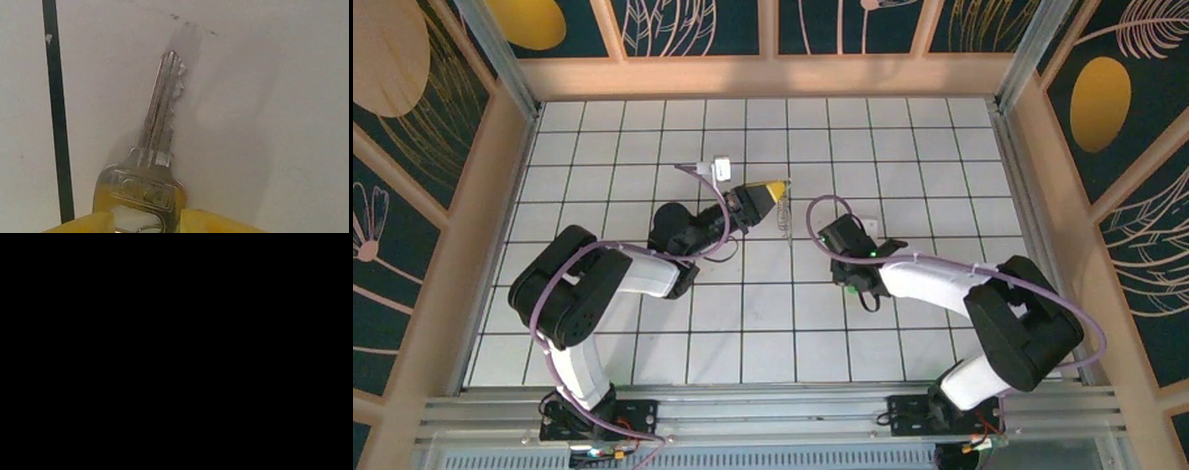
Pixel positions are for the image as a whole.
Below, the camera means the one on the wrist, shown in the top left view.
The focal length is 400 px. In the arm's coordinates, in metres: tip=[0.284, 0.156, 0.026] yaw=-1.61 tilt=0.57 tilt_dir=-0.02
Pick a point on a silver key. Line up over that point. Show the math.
Silver key: at (160, 109)
Going straight down, the gripper lands at: (149, 219)
Gap right in the picture ≈ 0.004 m
Gap up in the picture ≈ 0.028 m
Picture right, in the arm's axes = (cos(yaw), sin(yaw)) = (cos(-1.61), sin(-1.61)) = (-0.039, -0.999)
Picture up, in the arm's axes = (-sin(yaw), cos(yaw)) = (0.999, -0.039)
Move = gap right × picture right + gap up × picture up = 0.004 × (-0.039, -0.999) + 0.028 × (0.999, -0.039) = (0.028, -0.005) m
Target = tip + move = (0.284, 0.156) + (0.028, -0.005) = (0.312, 0.151) m
Distance to move = √(0.028² + (-0.005)²) = 0.028 m
Lined up before moving (within 0.02 m)? 0.028 ≥ 0.02, so no
